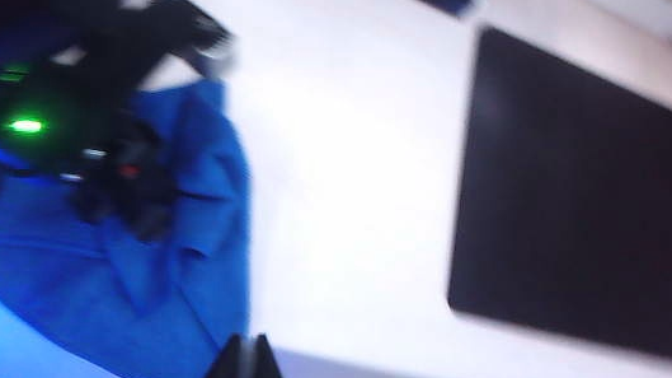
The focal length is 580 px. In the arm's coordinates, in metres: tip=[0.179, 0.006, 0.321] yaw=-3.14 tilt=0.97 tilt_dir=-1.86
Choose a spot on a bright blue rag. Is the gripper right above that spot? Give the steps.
Bright blue rag: pixel (150, 312)
Going straight down, the gripper lands at: (99, 333)
Gap right in the image ≈ 0.029 m
Gap up in the image ≈ 0.013 m
Image right, in the arm's axes = (cos(yaw), sin(yaw)) = (cos(-3.14), sin(-3.14)) = (-1.000, -0.002)
Image up, in the arm's axes = (-sin(yaw), cos(yaw)) = (0.002, -1.000)
Move = gap right * image right + gap up * image up = 0.029 * (-1.000, -0.002) + 0.013 * (0.002, -1.000) = (-0.029, -0.013) m
New position = tip + move = (0.179, 0.006) + (-0.029, -0.013) = (0.150, -0.007) m
Distance to move = sqrt((-0.029)^2 + (-0.013)^2) = 0.032 m
Lined up (within 0.02 m)? 0.032 >= 0.02, so no
